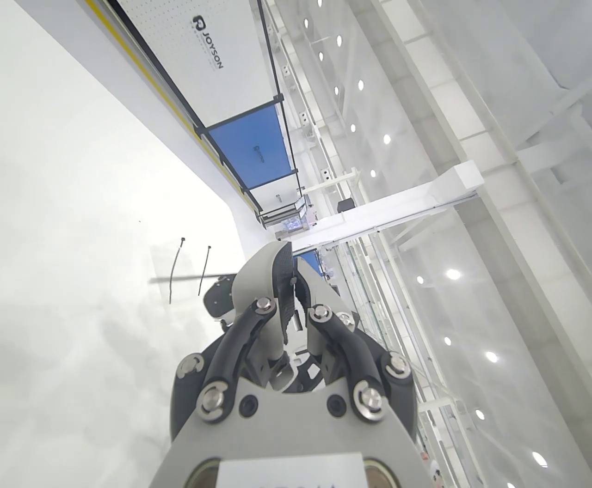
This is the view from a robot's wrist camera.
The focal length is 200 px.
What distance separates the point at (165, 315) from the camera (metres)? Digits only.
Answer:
0.288
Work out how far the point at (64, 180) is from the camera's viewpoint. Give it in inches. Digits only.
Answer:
8.1
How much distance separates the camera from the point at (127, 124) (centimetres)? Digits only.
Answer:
32.3
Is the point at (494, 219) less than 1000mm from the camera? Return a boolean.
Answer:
False
